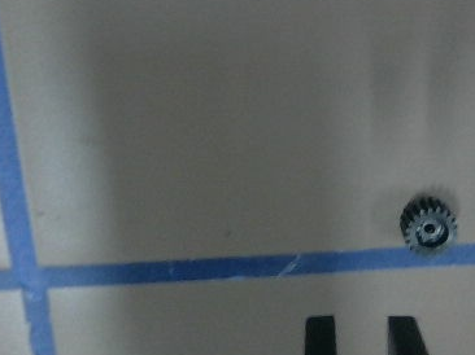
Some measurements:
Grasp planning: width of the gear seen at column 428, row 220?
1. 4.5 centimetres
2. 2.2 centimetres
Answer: 2
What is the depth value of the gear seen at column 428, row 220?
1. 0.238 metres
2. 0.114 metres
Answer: 1
